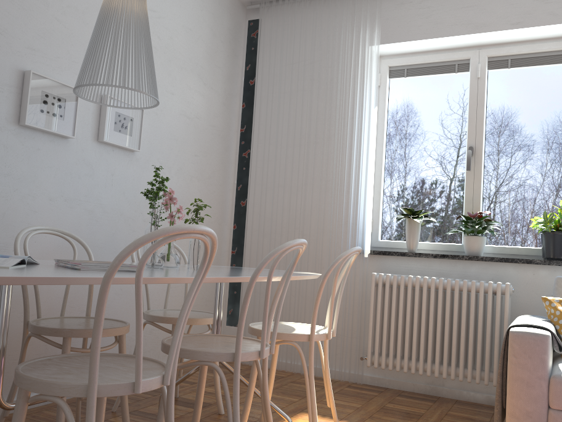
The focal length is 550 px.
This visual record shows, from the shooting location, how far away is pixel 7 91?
8.74 feet

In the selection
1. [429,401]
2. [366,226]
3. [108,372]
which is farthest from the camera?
[366,226]

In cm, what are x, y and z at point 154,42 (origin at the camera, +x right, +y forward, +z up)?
(-82, 360, 110)

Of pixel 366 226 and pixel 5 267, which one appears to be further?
pixel 366 226

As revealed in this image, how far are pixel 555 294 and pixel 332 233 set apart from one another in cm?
151

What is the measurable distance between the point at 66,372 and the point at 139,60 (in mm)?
1169

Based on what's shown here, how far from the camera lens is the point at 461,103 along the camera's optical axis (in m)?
3.96

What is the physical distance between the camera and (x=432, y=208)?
3.98 meters

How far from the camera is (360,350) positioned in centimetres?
377

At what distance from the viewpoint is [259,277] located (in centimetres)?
203

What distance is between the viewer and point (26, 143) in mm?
2762

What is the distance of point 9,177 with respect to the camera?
105 inches

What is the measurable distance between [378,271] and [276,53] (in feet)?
6.13

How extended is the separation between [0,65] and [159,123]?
116 centimetres

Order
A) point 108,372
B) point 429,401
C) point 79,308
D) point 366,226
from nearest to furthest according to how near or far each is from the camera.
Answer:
point 108,372 → point 79,308 → point 429,401 → point 366,226

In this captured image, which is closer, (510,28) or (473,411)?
(473,411)

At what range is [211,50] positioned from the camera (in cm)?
416

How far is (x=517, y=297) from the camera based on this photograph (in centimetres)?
343

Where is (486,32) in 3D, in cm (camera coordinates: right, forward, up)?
(139, 369, 121)

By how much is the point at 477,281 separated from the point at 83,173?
2.45 meters

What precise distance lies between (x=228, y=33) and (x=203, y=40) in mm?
377

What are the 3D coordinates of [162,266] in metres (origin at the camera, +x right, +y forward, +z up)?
(-0.46, 2.13, -0.21)
